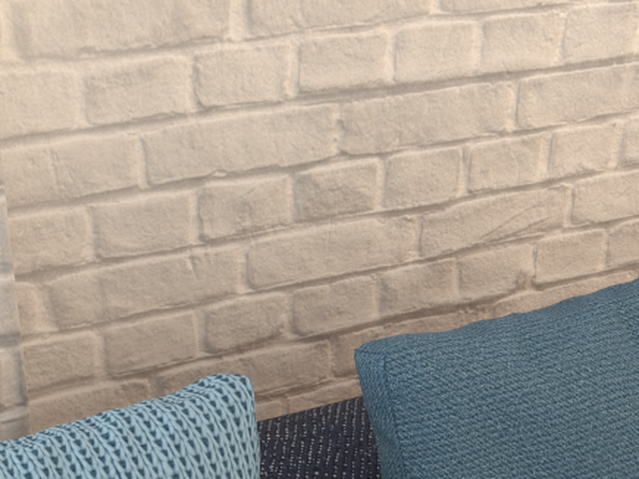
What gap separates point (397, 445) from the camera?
44.5 inches

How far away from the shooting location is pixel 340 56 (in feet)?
5.27

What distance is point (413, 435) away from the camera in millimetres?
1125

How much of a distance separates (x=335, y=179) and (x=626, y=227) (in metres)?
0.51

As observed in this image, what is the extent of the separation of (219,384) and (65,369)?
0.51 meters

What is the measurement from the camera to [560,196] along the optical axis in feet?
6.07

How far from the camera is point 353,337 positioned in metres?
1.74

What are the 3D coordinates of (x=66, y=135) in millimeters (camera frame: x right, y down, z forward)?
(-274, -109, 1453)

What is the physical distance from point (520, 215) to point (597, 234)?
0.15 meters

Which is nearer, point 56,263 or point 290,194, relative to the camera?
point 56,263

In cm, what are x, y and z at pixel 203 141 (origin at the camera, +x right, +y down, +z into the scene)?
(-13, -11, 154)

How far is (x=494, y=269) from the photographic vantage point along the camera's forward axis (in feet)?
6.00

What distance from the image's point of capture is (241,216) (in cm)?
160

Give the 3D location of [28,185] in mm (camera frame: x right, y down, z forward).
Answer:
(-317, -58, 1445)

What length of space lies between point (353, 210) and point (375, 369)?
566mm

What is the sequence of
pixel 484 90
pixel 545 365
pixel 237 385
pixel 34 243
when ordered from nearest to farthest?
pixel 237 385 → pixel 545 365 → pixel 34 243 → pixel 484 90

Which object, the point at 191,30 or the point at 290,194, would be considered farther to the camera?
the point at 290,194

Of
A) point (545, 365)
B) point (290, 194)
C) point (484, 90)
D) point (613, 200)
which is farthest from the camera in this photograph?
point (613, 200)

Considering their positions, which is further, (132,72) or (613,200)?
(613,200)

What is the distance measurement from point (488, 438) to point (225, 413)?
0.81ft

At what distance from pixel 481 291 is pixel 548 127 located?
0.74 feet

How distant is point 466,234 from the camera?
5.85 ft

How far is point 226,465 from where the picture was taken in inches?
40.1
